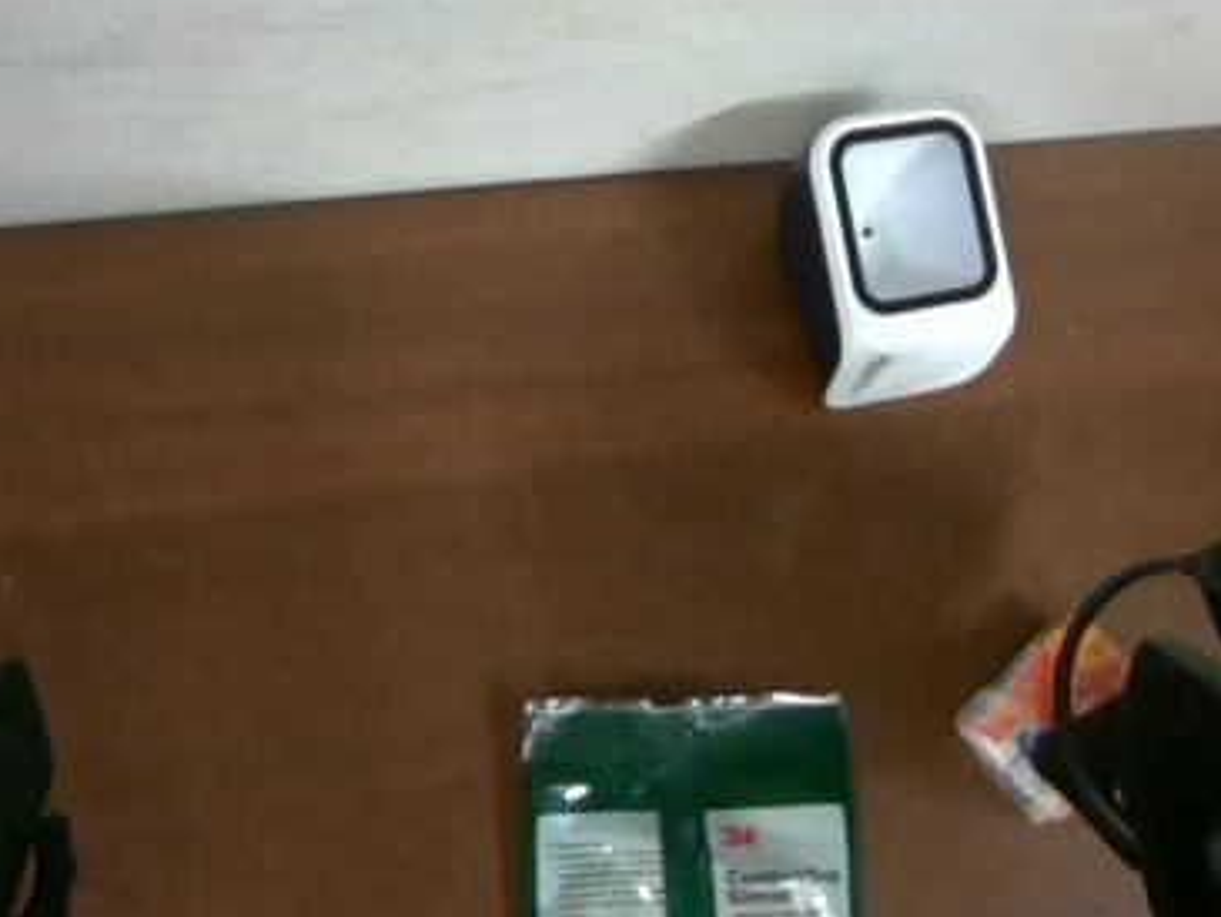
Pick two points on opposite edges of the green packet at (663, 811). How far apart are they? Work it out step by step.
Actual size ~ 13.8 cm
Edges: (528, 815), (852, 807)
Apparent size = sqrt((852 - 528)**2 + (815 - 807)**2) = 324 px
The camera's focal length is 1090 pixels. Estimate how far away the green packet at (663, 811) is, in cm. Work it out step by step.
Distance = focal length * actual size / apparent size = 1090 * 13.8 / 324 = 46.4 cm
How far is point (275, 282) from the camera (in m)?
0.529
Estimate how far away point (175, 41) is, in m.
0.425
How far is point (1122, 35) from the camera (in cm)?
53.5
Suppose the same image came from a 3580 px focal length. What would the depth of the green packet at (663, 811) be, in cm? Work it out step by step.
Distance = focal length * actual size / apparent size = 3580 * 13.8 / 324 = 152.5 cm
